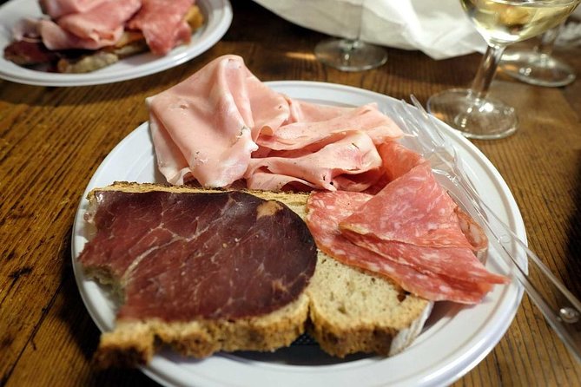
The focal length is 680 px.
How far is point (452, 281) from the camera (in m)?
0.307
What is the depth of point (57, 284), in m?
0.338
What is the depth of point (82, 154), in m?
0.430
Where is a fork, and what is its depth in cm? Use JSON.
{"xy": [496, 227], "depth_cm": 33.9}
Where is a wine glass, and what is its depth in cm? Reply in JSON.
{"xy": [538, 63], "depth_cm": 57.8}
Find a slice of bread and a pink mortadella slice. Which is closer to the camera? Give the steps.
Slice of bread: at (316, 310), depth ~ 29.3 cm
Pink mortadella slice: at (213, 123), depth ~ 39.4 cm
Compare the depths: 29.3 < 39.4
Answer: slice of bread
